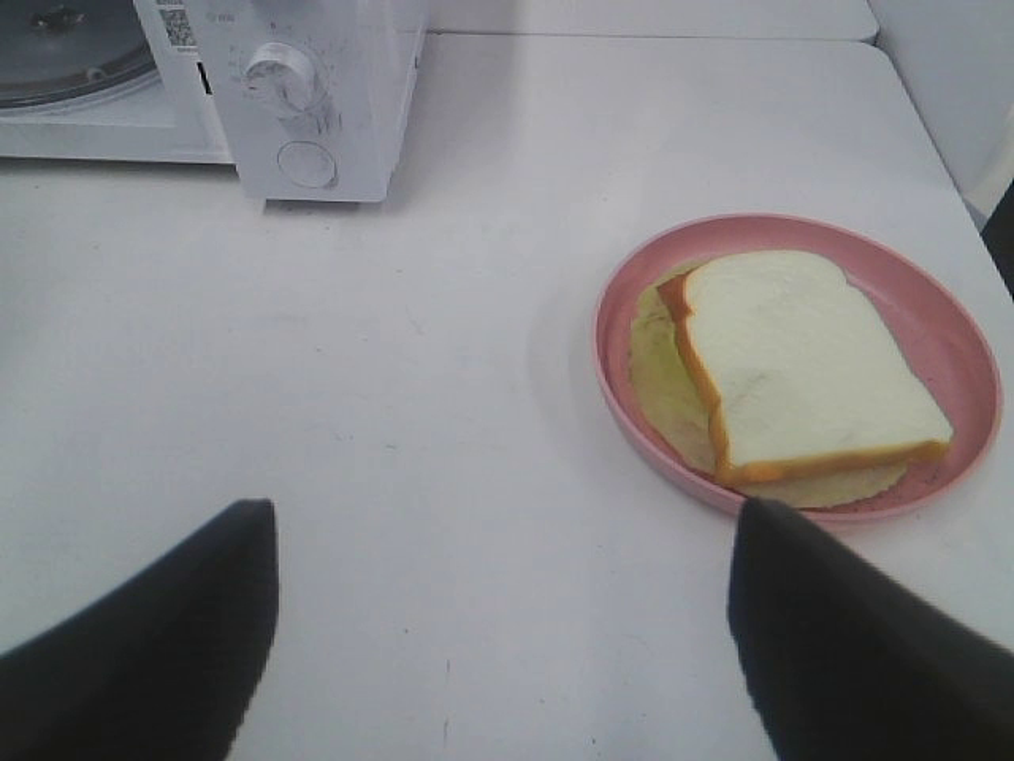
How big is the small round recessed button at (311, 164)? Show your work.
Real size ≈ 3.6 cm
Edges: (279, 164), (336, 164)
Apparent size = 336 - 279 = 57 px
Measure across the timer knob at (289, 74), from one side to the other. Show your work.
Real size ≈ 3.6 cm
Edges: (265, 107), (304, 55)
Apparent size = √((304 - 265)² + (107 - 55)²) = 65 px
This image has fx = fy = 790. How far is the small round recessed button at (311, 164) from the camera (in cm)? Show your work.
Depth = focal length · real size / apparent size = 790 · 3.6 / 57 = 49.9 cm
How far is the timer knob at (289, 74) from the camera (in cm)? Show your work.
Depth = focal length · real size / apparent size = 790 · 3.6 / 65 = 43.8 cm
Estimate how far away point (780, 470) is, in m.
0.36
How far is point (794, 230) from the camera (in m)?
0.48
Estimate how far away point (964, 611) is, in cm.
36.0
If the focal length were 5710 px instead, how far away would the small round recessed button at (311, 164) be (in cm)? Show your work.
Depth = focal length · real size / apparent size = 5710 · 3.6 / 57 = 360.6 cm
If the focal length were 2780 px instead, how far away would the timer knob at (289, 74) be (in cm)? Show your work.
Depth = focal length · real size / apparent size = 2780 · 3.6 / 65 = 154.0 cm
